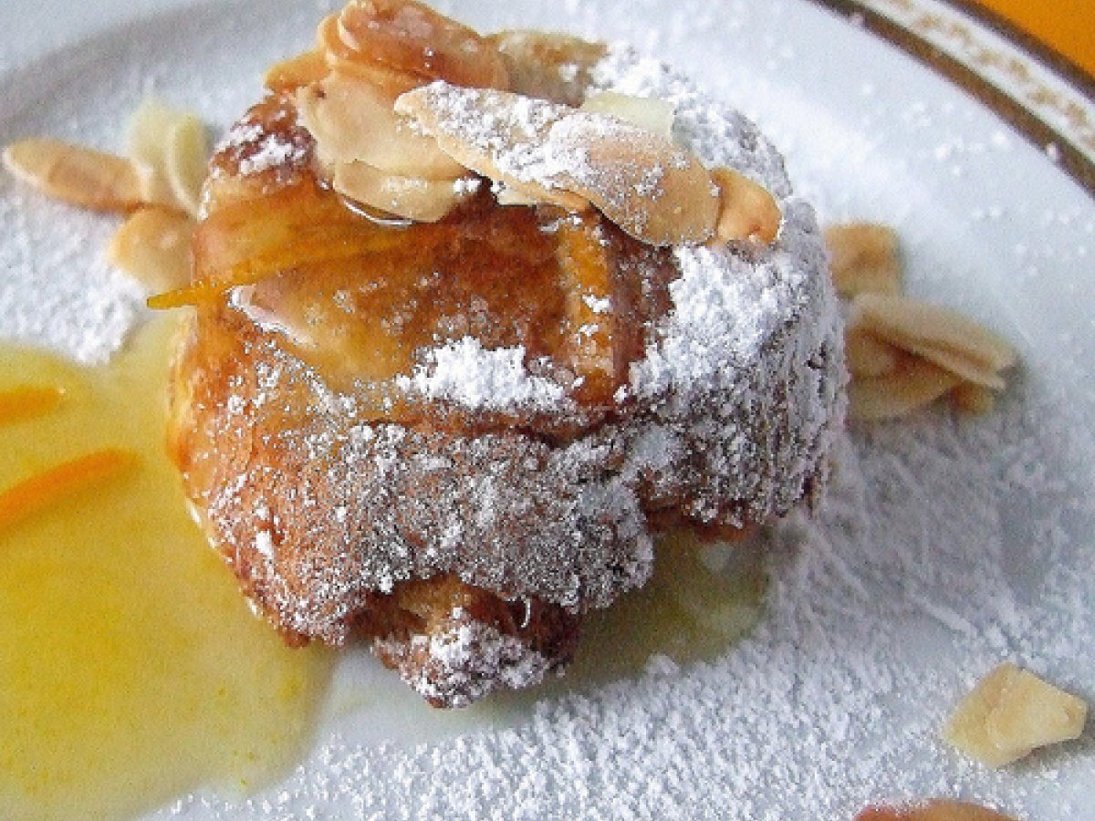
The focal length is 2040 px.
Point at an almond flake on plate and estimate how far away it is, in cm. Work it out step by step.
Pixel: (936, 335)
Opposite edges: (853, 302), (1008, 366)
Size in the image = √((1008 - 853)² + (366 - 302)²) = 168 px
Actual size ≈ 1.6 cm
Distance = focal length × actual size / size in the image = 2040 × 1.6 / 168 = 19.4 cm
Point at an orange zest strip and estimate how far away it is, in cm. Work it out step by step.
Pixel: (202, 291)
Opposite edges: (148, 306), (269, 273)
Size in the image = √((269 - 148)² + (306 - 273)²) = 125 px
Actual size ≈ 1.0 cm
Distance = focal length × actual size / size in the image = 2040 × 1.0 / 125 = 16.3 cm
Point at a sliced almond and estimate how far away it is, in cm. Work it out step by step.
Pixel: (573, 159)
Opposite edges: (401, 95), (717, 212)
Size in the image = √((717 - 401)² + (212 - 95)²) = 337 px
Actual size ≈ 2.8 cm
Distance = focal length × actual size / size in the image = 2040 × 2.8 / 337 = 16.9 cm
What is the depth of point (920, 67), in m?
0.212
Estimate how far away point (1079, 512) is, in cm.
19.3
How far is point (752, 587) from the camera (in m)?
0.188
